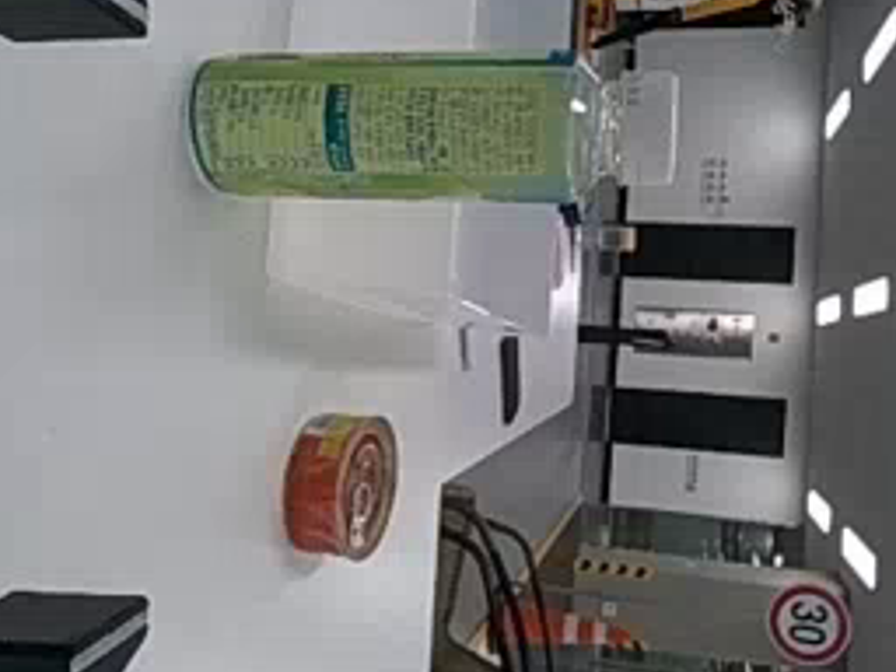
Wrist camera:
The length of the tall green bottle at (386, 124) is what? 14.3 cm.
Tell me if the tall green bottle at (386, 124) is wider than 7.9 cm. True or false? False.
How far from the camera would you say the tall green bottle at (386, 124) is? 25.6 cm.
